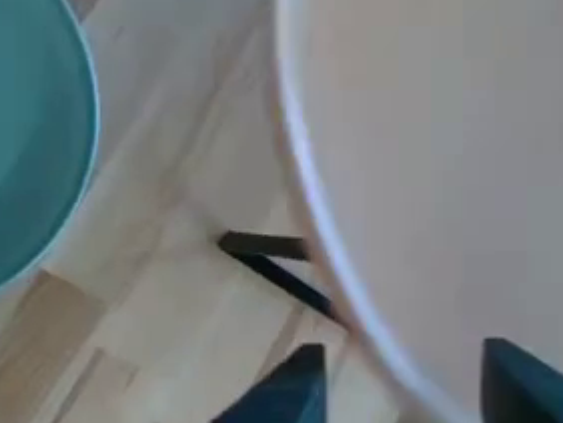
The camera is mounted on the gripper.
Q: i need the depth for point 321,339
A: 40.0cm.
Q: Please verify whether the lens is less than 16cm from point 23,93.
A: No.
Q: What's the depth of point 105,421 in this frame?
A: 33.7cm.
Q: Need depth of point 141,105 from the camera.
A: 34.1cm.
